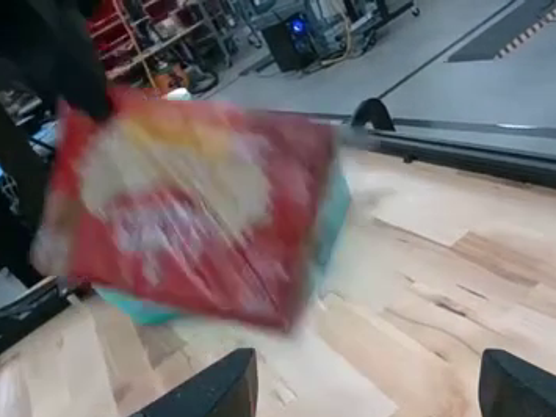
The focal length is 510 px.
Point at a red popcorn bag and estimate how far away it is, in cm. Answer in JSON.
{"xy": [190, 181], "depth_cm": 23.6}
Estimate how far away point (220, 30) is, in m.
5.533
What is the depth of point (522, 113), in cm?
259.6
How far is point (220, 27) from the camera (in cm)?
553.6
